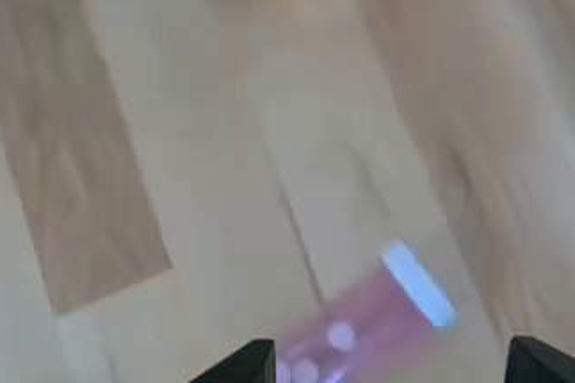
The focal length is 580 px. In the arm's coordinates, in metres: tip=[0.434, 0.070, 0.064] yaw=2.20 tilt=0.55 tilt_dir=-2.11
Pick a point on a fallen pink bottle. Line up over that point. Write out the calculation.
Fallen pink bottle: pixel (351, 337)
Where the gripper would land: (427, 357)
Error right in the image ~ -0.022 m
Error up in the image ~ 0.006 m
Image right, in the arm's axes = (cos(yaw), sin(yaw)) = (cos(2.20), sin(2.20)) = (-0.589, 0.808)
Image up, in the arm's axes = (-sin(yaw), cos(yaw)) = (-0.808, -0.589)
Move = error right * image right + error up * image up = -0.022 * (-0.589, 0.808) + 0.006 * (-0.808, -0.589) = (0.008, -0.021) m
Goal = tip + move = (0.434, 0.070) + (0.008, -0.021) = (0.442, 0.049) m
Length of the move = sqrt(0.008**2 + (-0.021)**2) = 0.022 m
Lined up to begin with (within 0.02 m)? 0.022 >= 0.02, so no
